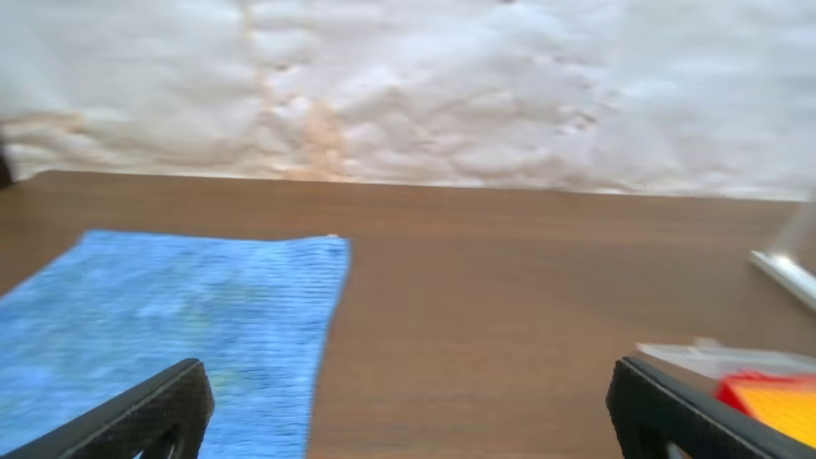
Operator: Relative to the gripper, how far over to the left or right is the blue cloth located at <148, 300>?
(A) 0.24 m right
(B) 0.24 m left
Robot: B
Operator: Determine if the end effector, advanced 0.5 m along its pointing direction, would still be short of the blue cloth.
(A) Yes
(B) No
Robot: B
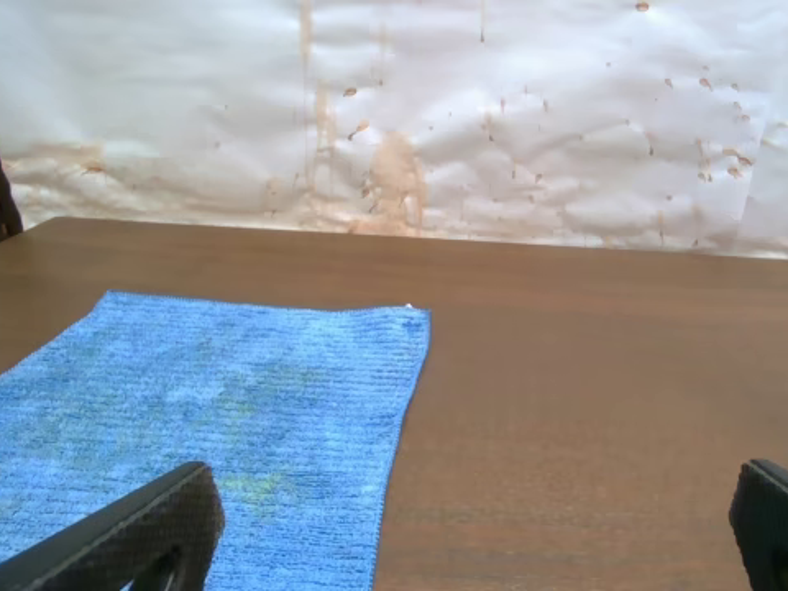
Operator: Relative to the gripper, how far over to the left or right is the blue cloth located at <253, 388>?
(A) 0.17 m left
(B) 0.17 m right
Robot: A
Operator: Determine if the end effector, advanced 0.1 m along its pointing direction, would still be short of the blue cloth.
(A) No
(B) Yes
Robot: B
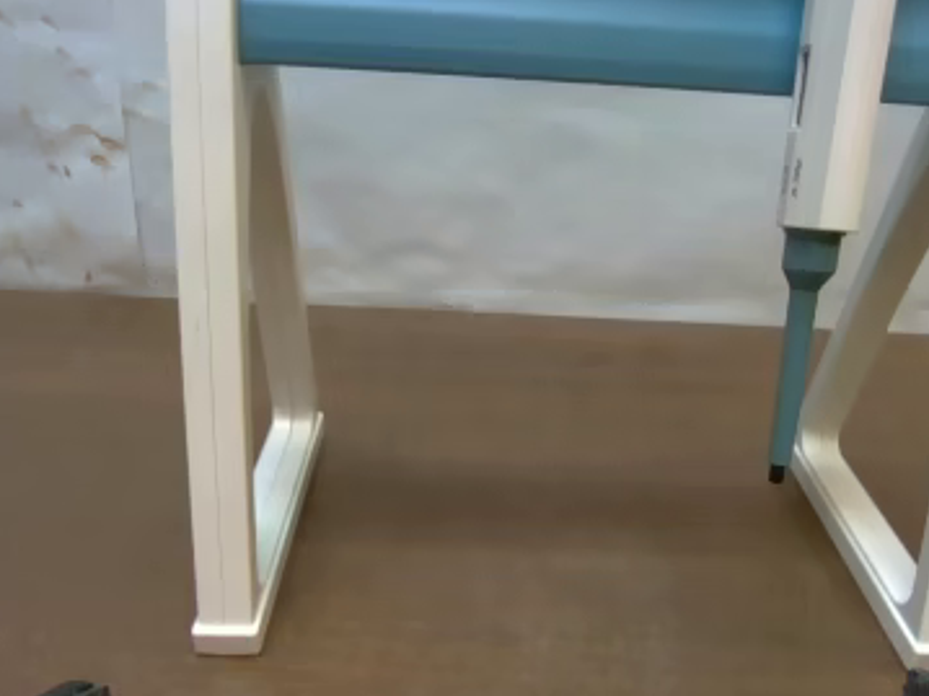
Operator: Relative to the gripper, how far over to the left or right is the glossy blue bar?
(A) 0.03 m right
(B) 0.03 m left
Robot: A
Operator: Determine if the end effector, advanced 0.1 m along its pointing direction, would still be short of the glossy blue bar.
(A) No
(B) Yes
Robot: B
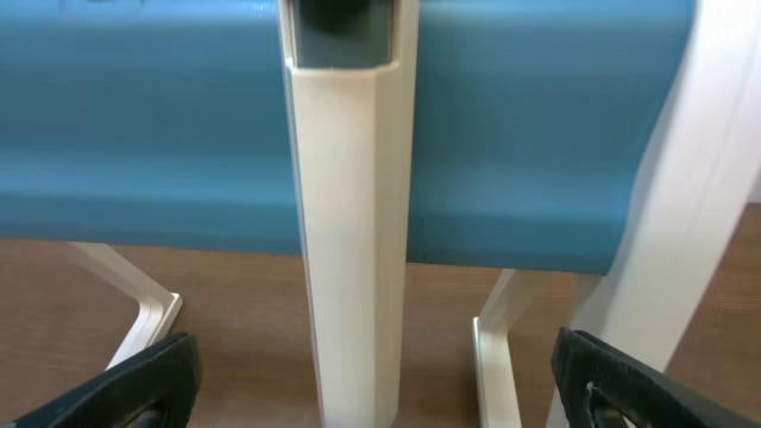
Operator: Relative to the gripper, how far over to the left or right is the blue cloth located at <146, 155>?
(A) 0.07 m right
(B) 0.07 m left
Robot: B
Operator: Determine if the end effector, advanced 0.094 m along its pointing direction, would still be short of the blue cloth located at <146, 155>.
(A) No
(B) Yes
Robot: A
